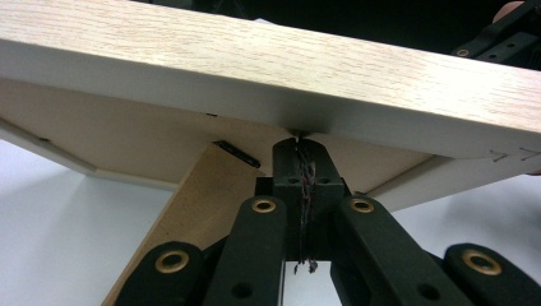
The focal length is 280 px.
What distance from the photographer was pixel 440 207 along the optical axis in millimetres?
276

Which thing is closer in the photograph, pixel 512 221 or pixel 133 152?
pixel 133 152

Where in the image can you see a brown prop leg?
[198, 204]

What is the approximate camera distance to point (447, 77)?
0.310ft

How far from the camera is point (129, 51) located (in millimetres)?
74

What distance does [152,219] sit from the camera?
237 millimetres

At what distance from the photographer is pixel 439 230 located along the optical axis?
25.8 centimetres

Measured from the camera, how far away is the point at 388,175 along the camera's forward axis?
175 mm

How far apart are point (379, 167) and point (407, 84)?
0.083m

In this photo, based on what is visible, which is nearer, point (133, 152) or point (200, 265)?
point (200, 265)

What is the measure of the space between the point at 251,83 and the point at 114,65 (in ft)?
0.126

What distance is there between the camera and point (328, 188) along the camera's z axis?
79 mm

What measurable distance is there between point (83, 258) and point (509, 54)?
11.62 inches

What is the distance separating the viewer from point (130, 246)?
0.220 metres

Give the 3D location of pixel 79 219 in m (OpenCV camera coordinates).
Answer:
(-0.160, 0.056, 0.230)

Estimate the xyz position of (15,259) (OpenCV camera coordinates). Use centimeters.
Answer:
(-19.0, 7.9, 20.6)

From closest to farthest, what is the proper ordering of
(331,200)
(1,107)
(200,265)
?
1. (200,265)
2. (331,200)
3. (1,107)

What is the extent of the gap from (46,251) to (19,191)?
0.071 m
